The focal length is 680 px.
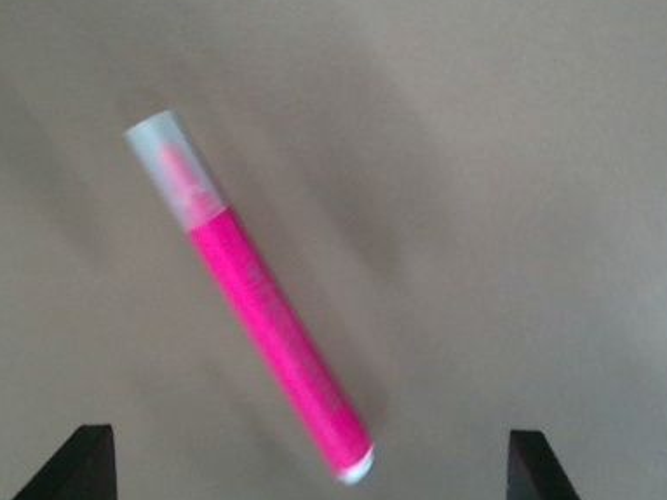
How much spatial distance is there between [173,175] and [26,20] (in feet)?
0.21

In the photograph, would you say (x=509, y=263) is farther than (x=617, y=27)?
Yes

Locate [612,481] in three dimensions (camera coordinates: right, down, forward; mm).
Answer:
(91, 75, 220)

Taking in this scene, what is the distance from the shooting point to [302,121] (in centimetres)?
19.9

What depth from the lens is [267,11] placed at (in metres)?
0.19

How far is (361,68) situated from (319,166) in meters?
0.03

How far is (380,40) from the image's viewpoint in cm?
18.9

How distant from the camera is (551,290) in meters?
0.20

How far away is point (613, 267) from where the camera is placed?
19.9 cm

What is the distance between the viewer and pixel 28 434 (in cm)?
24.3

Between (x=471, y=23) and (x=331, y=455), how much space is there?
0.452 ft

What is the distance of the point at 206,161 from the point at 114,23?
49 millimetres

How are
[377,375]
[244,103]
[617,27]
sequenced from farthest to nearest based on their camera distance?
[377,375] > [244,103] > [617,27]

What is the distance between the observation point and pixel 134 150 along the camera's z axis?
0.679ft

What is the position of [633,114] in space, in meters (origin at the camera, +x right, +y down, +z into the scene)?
(0.085, -0.039, 0.185)

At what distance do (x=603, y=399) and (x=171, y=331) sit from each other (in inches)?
5.50

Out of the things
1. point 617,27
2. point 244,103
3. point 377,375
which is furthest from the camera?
point 377,375

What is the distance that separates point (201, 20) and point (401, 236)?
87 mm

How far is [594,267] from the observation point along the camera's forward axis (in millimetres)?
200

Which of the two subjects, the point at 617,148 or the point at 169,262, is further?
the point at 169,262

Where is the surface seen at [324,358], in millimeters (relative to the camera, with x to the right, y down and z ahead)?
(-3, 34, 220)

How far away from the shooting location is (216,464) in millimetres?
237

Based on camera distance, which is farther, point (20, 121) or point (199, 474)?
point (199, 474)
